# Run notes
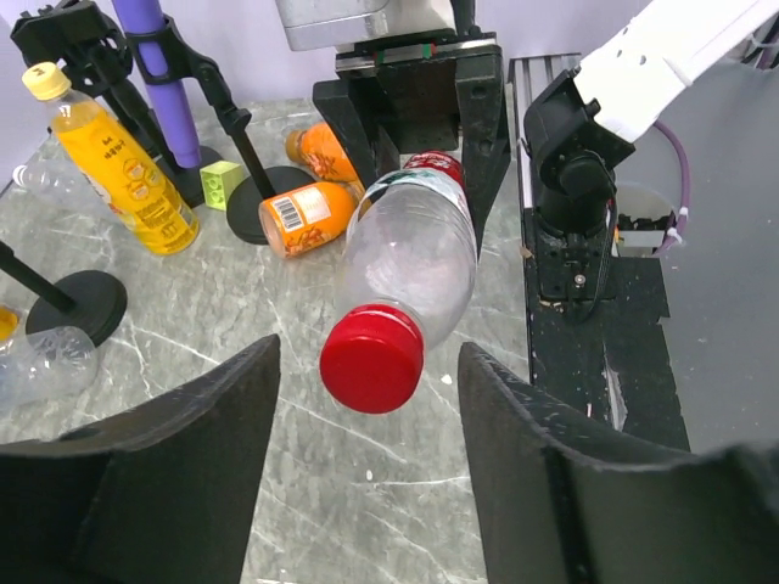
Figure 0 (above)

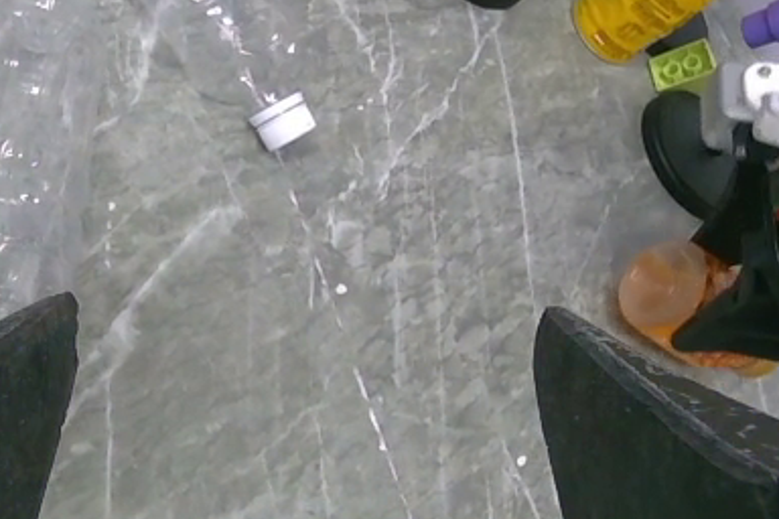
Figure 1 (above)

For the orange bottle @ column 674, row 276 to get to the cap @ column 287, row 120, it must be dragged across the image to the left.
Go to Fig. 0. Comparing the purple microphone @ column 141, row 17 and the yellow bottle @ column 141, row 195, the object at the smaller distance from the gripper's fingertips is the purple microphone.
